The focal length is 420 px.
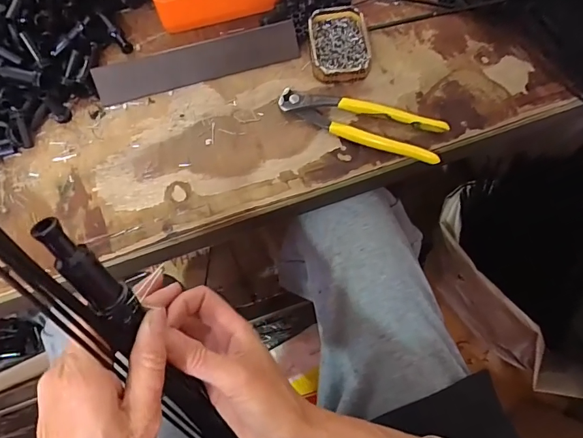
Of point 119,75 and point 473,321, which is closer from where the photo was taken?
point 119,75

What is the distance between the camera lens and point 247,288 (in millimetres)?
1093

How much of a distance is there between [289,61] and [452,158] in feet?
2.11

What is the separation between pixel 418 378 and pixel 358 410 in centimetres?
6.9

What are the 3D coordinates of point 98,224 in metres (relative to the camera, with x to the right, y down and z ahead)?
(-0.181, 0.005, 0.392)

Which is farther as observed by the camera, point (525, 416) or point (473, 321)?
point (525, 416)

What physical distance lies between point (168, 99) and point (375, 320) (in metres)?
0.32

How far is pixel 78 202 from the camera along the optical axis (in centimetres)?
40.1

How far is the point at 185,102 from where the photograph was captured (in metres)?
0.44

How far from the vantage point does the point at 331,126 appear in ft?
1.36

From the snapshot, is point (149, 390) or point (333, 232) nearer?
point (149, 390)

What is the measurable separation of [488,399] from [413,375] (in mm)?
117

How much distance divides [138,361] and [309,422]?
0.404 feet

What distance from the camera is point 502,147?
82.3 cm

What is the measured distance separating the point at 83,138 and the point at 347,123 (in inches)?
10.69

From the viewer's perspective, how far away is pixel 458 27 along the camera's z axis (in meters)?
0.46

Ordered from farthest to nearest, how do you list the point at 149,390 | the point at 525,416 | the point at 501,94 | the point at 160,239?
the point at 525,416
the point at 501,94
the point at 160,239
the point at 149,390

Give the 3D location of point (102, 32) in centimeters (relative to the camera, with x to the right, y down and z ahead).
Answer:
(-21.0, -20.7, 46.1)

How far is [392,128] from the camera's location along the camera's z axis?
1.369 feet

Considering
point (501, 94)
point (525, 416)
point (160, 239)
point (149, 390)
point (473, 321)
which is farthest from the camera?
point (525, 416)

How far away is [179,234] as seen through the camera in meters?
0.39

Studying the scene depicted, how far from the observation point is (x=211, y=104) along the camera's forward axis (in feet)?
1.44

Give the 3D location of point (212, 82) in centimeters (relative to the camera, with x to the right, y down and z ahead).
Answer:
(-8.5, -14.7, 45.0)
